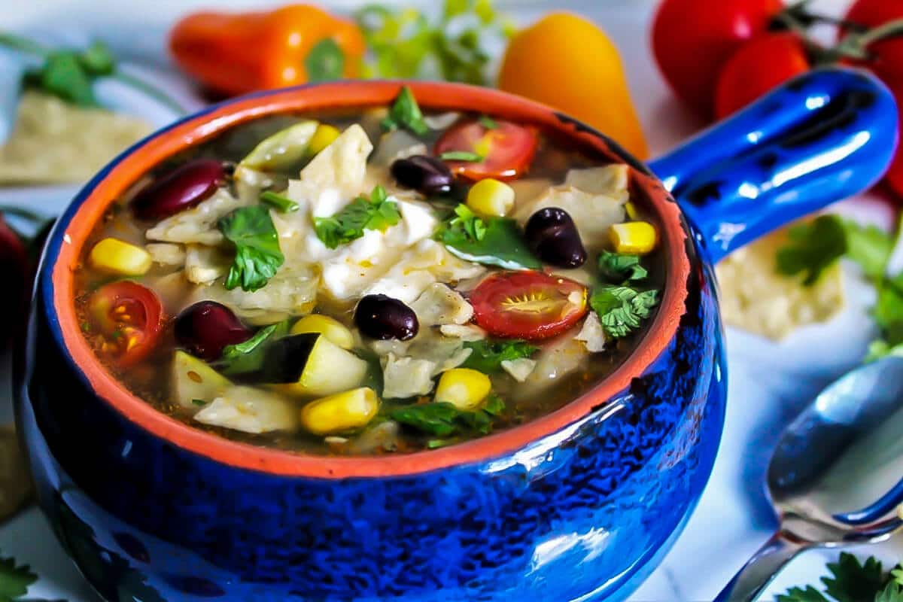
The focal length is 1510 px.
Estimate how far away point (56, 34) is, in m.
0.471
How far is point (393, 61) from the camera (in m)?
0.444
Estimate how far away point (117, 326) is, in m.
0.260
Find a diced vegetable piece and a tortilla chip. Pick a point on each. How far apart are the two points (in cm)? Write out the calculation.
Diced vegetable piece: at (249, 411), depth: about 24.3 cm
Tortilla chip: at (773, 292), depth: about 35.3 cm
Gap across the image: about 11.0 cm
Depth gap = 35.3 - 24.3 = 11.0 cm
Total distance = sqrt(gap across the image^2 + depth gap^2) = sqrt(11.0^2 + 11.0^2) = 15.6 cm
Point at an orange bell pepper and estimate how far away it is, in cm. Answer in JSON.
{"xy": [574, 76], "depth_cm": 39.8}
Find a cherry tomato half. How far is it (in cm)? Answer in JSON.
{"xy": [527, 304], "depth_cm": 26.4}
